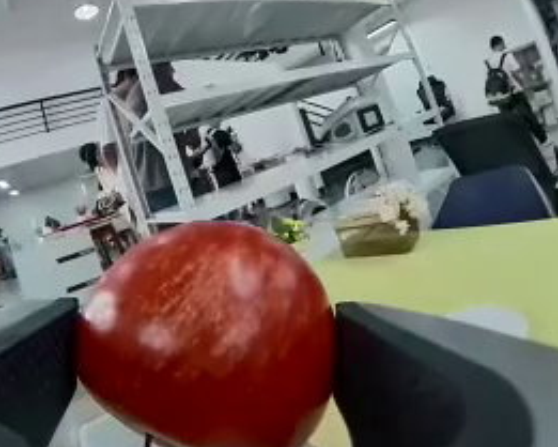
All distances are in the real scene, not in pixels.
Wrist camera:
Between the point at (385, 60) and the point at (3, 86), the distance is 7.03 meters.
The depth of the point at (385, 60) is 1.84 meters.
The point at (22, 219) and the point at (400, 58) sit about 8.73 meters from each other.
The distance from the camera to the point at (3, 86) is 4.62 meters.
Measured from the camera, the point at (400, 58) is 1.96 meters away.
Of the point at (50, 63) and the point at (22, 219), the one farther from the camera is the point at (22, 219).
